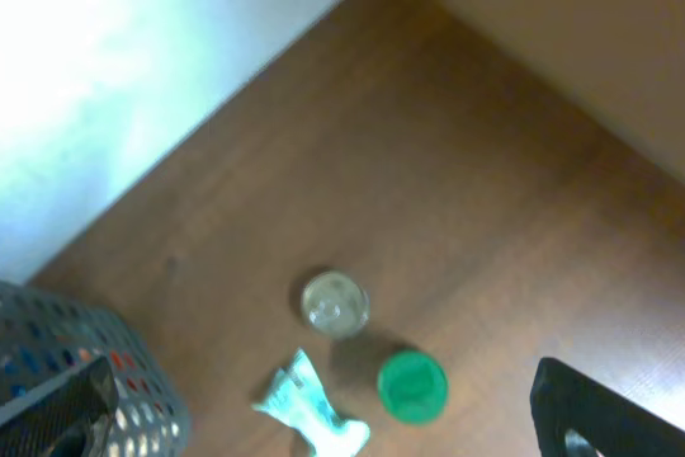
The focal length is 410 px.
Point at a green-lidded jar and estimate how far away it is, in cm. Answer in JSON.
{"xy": [412, 381], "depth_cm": 38.9}
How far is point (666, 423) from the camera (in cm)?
6.5
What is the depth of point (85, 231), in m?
0.619
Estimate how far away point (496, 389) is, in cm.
44.5
